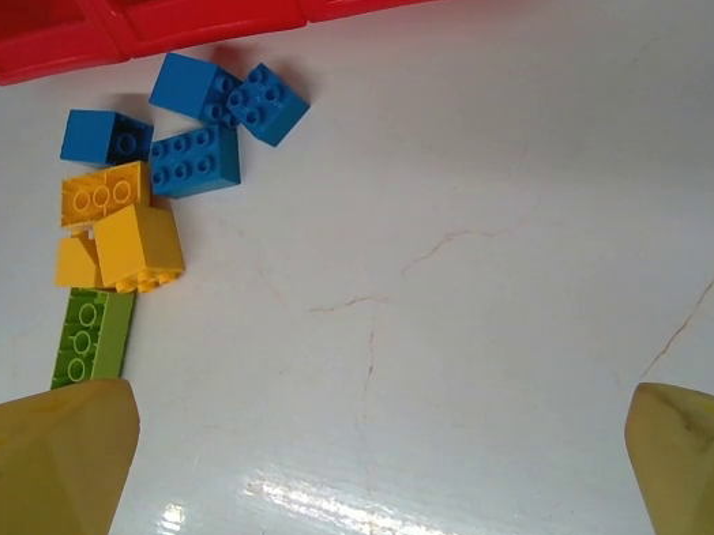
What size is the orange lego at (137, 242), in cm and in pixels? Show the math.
Actual span ≈ 5.1 cm
Endpoints: (130, 206), (147, 292)
Span in pixels = √((147 − 130)² + (292 − 206)²) = 88 px
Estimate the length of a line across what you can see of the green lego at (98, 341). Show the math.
Actual span ≈ 3.8 cm
Endpoints: (62, 334), (124, 347)
Span in pixels = √((124 − 62)² + (347 − 334)²) = 63 px
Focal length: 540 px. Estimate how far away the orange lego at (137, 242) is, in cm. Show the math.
Distance = focal length × actual span / span in pixels = 540 × 5.1 / 88 = 31.3 cm
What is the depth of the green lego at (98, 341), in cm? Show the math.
Distance = focal length × actual span / span in pixels = 540 × 3.8 / 63 = 32.6 cm
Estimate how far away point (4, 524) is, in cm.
6.4
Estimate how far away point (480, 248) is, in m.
0.26
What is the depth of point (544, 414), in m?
0.23
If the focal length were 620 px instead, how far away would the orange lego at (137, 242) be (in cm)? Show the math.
Distance = focal length × actual span / span in pixels = 620 × 5.1 / 88 = 35.9 cm
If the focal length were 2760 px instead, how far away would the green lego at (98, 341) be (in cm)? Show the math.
Distance = focal length × actual span / span in pixels = 2760 × 3.8 / 63 = 166.5 cm
